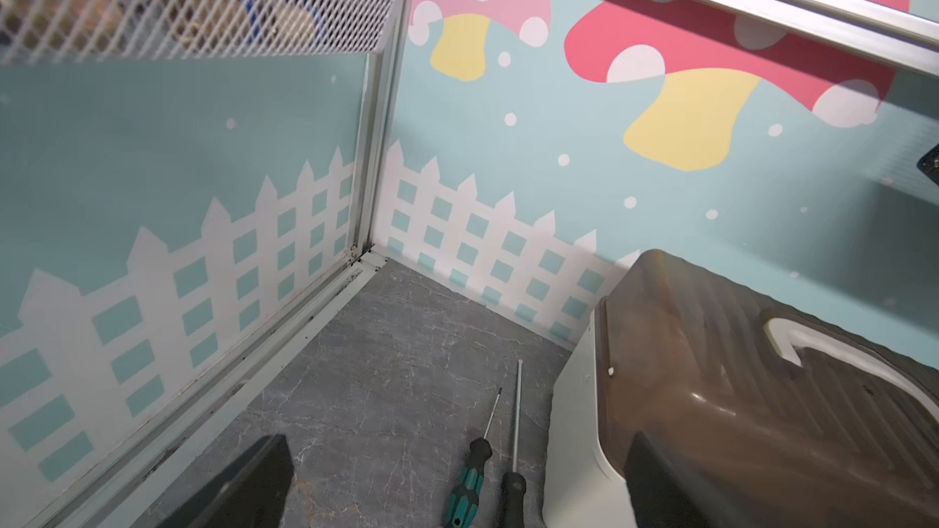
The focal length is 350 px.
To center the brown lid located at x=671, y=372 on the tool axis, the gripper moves 5 inches right and 3 inches down.
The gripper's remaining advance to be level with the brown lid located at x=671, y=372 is 4 inches.
